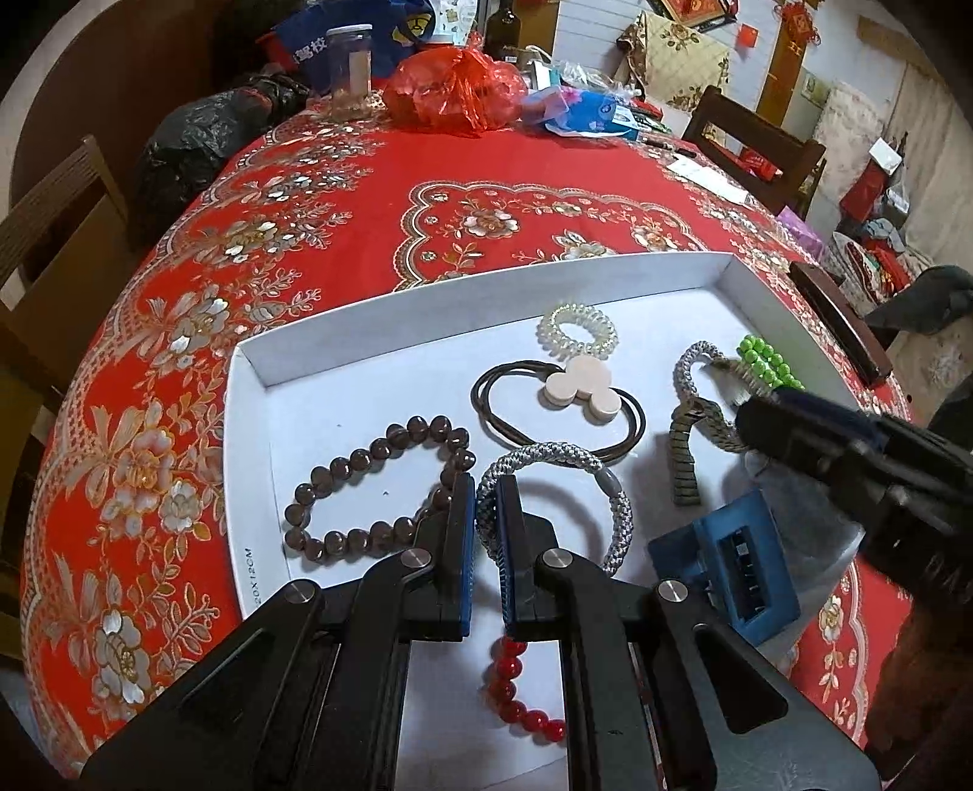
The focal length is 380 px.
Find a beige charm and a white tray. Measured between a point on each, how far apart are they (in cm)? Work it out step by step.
Beige charm: at (585, 377), depth ≈ 17.6 cm
White tray: at (319, 386), depth ≈ 17.1 cm
Offset across the image ≈ 12.9 cm
Depth offset = 17.6 − 17.1 = 0.5 cm
Distance = √(offset across the image² + depth offset²) = √(12.9² + 0.5²) = 12.9 cm
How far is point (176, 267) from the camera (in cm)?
23.0
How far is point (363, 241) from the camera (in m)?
0.247
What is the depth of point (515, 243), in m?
0.255
